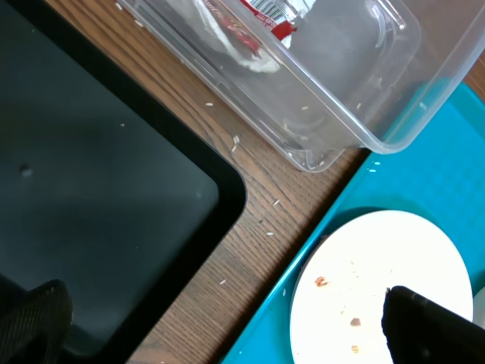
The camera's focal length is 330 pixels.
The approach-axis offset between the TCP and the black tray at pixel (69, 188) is 0.14 metres.
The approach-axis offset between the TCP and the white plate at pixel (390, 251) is 0.17 metres.
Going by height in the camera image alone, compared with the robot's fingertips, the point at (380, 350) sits lower.
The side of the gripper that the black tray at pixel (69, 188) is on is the left.
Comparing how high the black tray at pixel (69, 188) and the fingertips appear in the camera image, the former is higher.
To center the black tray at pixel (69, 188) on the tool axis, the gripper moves 0.12 metres left and 0.04 metres down.
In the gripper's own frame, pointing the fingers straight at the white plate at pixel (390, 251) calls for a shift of 0.15 metres right and 0.12 metres down.
